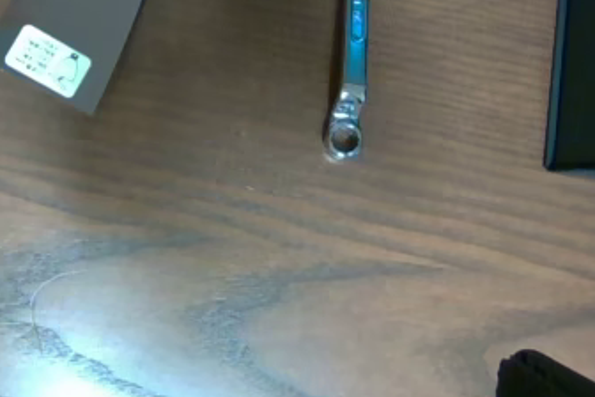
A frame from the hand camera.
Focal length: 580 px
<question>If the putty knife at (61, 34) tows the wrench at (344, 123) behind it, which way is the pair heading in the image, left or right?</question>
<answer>Left.</answer>
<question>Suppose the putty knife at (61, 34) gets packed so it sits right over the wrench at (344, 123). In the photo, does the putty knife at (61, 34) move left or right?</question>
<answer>Right.</answer>
